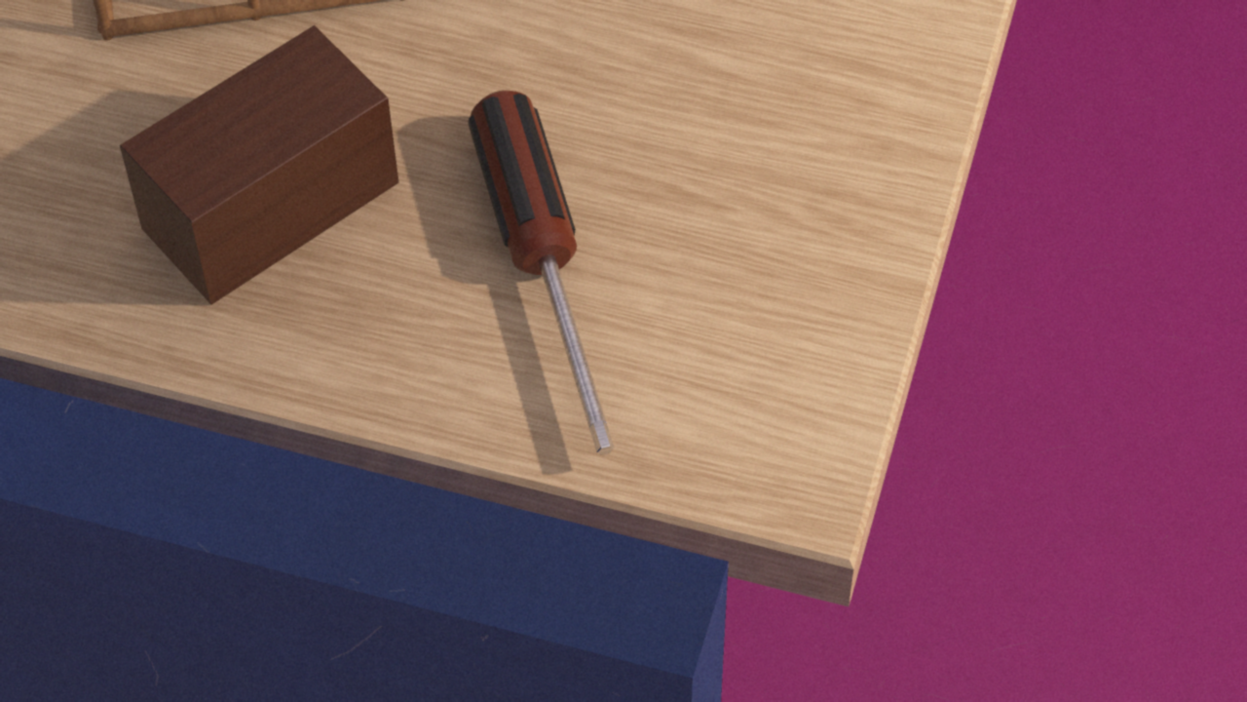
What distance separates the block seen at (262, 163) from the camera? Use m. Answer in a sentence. Measured from the camera, the block seen at (262, 163) is 0.906 meters away.
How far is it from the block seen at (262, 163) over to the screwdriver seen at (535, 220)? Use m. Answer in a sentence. The screwdriver seen at (535, 220) lies at a distance from the block seen at (262, 163) of about 0.095 meters.
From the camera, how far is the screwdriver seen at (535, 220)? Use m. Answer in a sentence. From where the picture was taken, the screwdriver seen at (535, 220) is about 0.924 meters away.
